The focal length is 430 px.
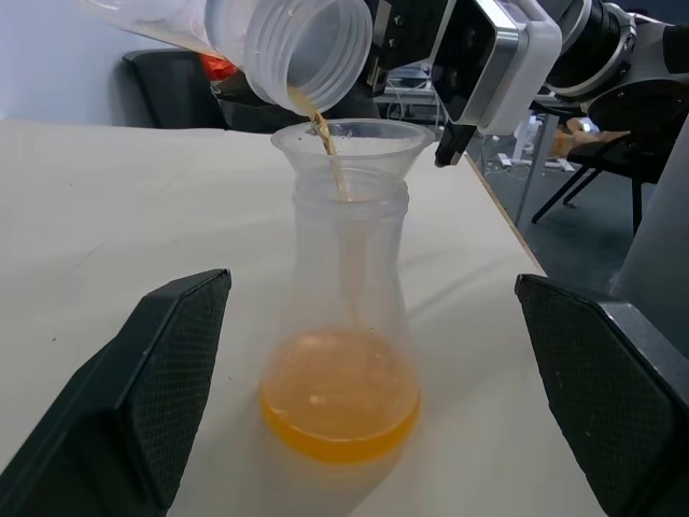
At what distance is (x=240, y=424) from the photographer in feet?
0.670

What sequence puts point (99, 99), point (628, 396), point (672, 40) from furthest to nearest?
point (99, 99) → point (672, 40) → point (628, 396)

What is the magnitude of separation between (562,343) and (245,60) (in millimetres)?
142

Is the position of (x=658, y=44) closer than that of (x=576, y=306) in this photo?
No

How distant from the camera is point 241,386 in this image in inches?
8.85

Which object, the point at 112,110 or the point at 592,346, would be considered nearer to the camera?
the point at 592,346

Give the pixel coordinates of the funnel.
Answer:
(349, 147)

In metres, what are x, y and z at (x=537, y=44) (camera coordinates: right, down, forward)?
(0.067, -0.074, 0.145)

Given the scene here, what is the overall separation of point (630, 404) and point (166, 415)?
0.071 metres

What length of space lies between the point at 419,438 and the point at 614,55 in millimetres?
256

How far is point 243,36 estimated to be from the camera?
15.8 centimetres

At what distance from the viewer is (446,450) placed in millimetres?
197

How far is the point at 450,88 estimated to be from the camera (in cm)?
18.7

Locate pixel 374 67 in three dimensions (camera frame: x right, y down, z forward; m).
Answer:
(0.014, -0.086, 0.190)

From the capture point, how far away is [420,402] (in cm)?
21.9

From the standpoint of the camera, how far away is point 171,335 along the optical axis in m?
0.068

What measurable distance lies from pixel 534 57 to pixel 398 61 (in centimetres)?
6.4

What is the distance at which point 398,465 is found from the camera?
0.191 m
